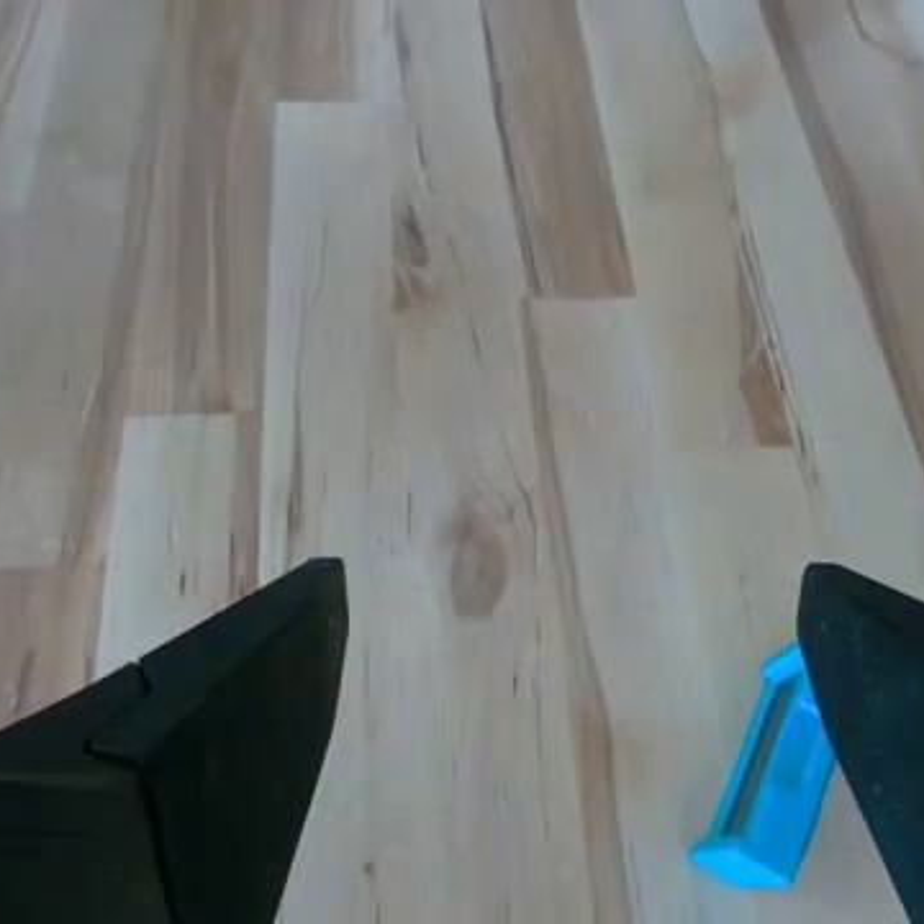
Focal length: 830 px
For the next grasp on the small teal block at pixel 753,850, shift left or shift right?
Right, judging by the image.
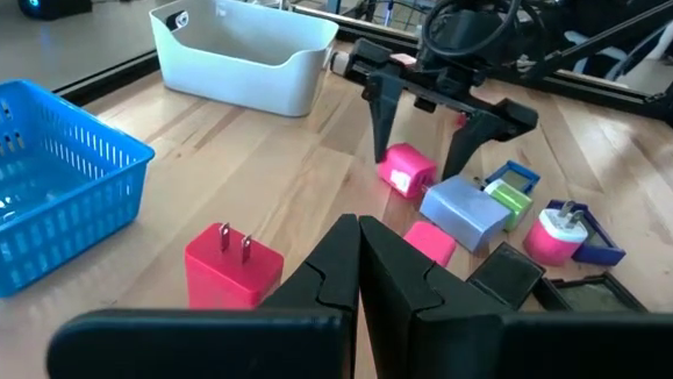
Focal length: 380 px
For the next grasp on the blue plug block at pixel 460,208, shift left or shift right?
Right, judging by the image.
